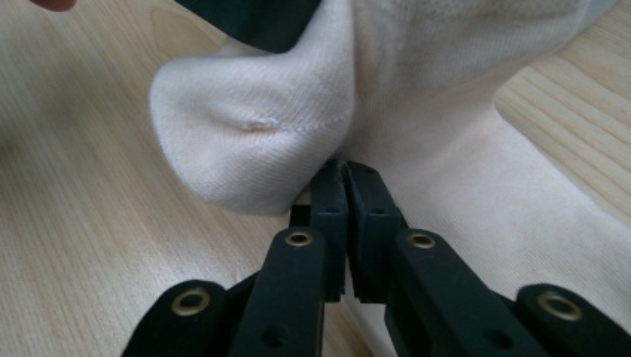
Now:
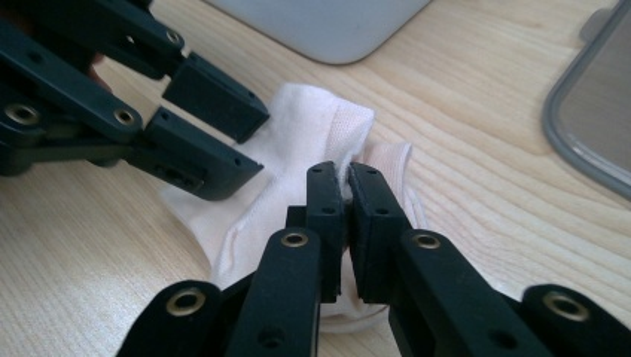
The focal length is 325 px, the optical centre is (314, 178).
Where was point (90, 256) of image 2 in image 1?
hidden
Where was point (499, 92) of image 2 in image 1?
out of view
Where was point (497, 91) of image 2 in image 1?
out of view
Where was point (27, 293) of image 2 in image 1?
[112, 342]
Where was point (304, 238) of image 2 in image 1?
on the gripper
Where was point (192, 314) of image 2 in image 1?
on the gripper
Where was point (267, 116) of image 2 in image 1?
moved
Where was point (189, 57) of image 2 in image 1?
moved
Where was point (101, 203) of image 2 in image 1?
[201, 226]
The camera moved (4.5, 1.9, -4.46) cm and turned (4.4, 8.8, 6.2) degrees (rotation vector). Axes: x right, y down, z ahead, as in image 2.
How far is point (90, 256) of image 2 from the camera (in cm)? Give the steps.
In image 1: hidden, so can't triangulate
Depth by eye ≈ 13.8 cm
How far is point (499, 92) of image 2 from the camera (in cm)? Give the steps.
In image 1: out of view, so can't triangulate
Depth by eye ≈ 18.6 cm
